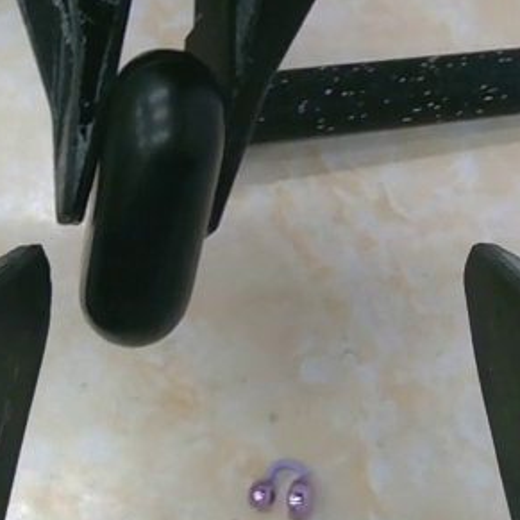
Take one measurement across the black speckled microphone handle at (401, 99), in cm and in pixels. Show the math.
Physical size ≈ 3.7 cm
Opposite edges: (397, 60), (404, 125)
Size in the image = √((404 − 397)² + (125 − 60)²) = 65 px
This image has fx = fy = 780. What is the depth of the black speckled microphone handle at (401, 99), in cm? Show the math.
Depth = focal length × physical size ÷ size in the image = 780 × 3.7 ÷ 65 = 44.4 cm
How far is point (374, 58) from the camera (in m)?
0.483
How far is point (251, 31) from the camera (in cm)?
16.9
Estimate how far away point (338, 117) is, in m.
0.426
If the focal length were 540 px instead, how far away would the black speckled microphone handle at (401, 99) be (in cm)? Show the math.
Depth = focal length × physical size ÷ size in the image = 540 × 3.7 ÷ 65 = 30.7 cm
